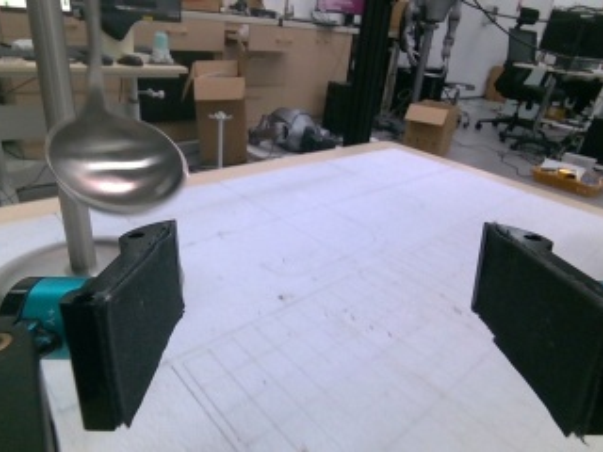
pixel 287,117 distance to camera	2.77 metres
depth of pixel 602,145	3.16 metres
depth of pixel 342,53	3.54 metres
pixel 389,370 depth estimate	0.28 metres
estimated 3D distance, pixel 602,145 to pixel 389,370	3.71 metres
more remote of pixel 253,48 and pixel 389,319	pixel 253,48
lens-to-pixel 464,51 distance	4.60 metres
